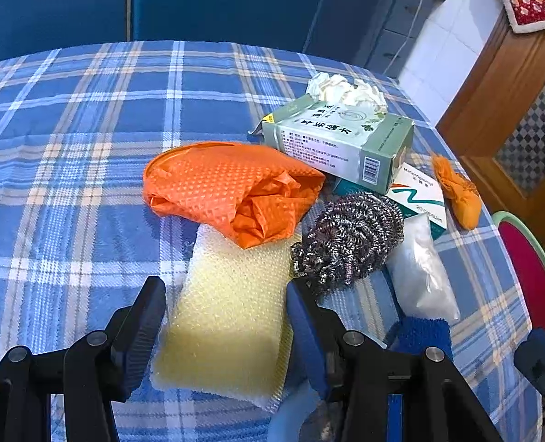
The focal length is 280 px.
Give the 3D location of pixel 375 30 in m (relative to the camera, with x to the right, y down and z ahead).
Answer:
(0.389, -0.647, 0.778)

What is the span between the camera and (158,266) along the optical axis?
12.9 cm

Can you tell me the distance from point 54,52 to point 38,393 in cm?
34.8

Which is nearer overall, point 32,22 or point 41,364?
point 41,364

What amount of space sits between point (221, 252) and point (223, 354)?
0.04 meters

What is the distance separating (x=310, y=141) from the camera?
0.16 meters

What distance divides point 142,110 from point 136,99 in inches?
0.69

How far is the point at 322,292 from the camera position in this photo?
136 millimetres

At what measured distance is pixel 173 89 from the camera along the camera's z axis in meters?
0.21

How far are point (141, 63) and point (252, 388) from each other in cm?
28.0

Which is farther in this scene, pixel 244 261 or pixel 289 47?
pixel 289 47

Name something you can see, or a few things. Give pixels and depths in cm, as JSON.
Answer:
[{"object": "bench", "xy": [28, 195], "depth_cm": 12.3}, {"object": "yellow sponge", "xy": [230, 309], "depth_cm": 10.7}, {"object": "orange bag", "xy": [230, 190], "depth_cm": 11.7}]

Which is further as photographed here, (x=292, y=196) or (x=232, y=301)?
(x=292, y=196)

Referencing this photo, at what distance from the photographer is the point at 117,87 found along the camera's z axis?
196 mm

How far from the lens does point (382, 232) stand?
0.435ft

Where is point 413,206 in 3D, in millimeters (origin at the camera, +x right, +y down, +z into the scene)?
(96, -8, 176)

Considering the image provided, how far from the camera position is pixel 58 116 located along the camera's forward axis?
0.16 m

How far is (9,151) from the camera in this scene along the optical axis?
0.13m
